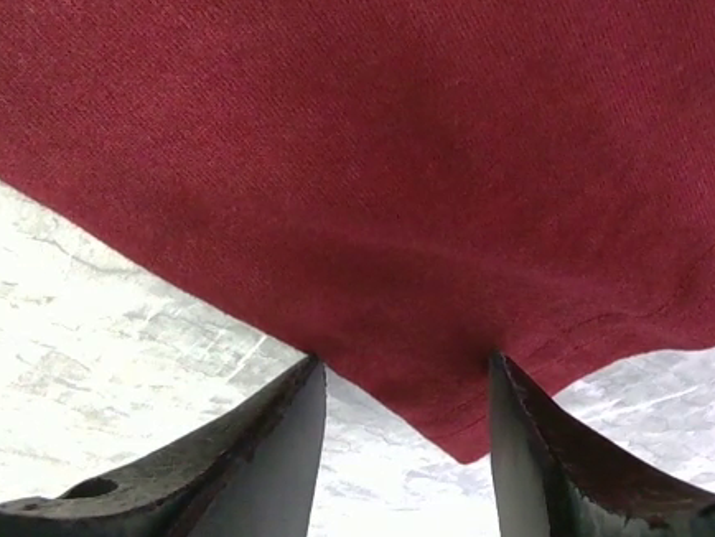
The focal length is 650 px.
Input: Farther one, point 305,463 or point 684,526? Format: JSON
Output: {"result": "point 305,463"}
Input: How far away does point 42,475 sit from the point where this was shot (cm)? Format: JSON
Output: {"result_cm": 17.3}
Input: Please report the distance between the lens and point 27,173. Report lengths in cm. Format: JSON
Output: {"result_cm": 11.3}
Input: Distance of point 486,312 from the lens (cm)? Format: JSON
Output: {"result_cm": 14.2}
Input: Range to point 569,162 (cm)? Format: JSON
Output: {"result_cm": 11.8}
